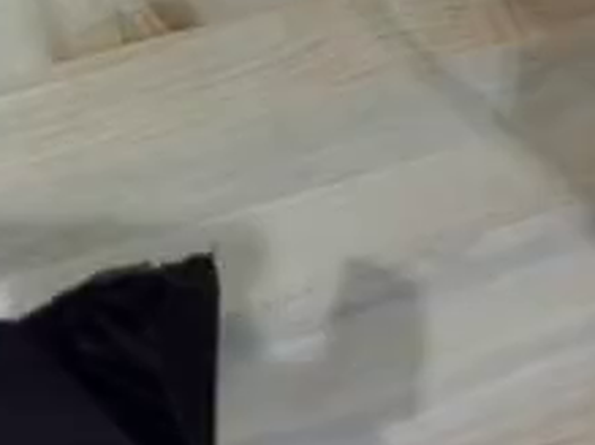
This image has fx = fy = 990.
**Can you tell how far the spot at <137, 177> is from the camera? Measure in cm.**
~46.7cm

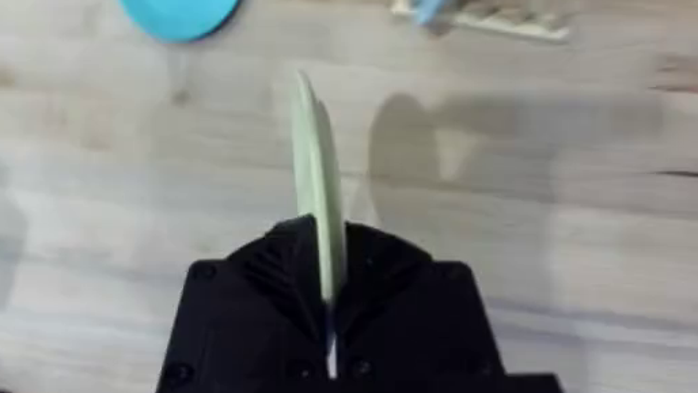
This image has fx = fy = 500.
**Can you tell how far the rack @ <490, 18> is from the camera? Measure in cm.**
~36.6cm

